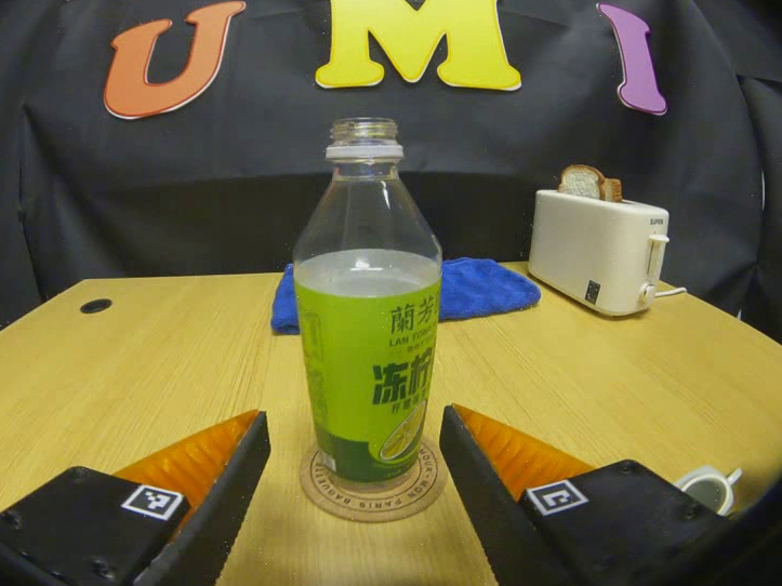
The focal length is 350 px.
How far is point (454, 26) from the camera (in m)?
0.415
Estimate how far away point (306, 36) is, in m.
0.426
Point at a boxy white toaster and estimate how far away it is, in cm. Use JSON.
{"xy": [597, 238], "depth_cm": 33.7}
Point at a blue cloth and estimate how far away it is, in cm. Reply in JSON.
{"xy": [487, 289], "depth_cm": 40.3}
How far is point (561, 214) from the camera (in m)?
0.393
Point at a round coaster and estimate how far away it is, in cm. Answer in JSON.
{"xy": [367, 503], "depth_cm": 15.2}
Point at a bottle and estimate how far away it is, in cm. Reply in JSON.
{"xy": [367, 251], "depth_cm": 12.0}
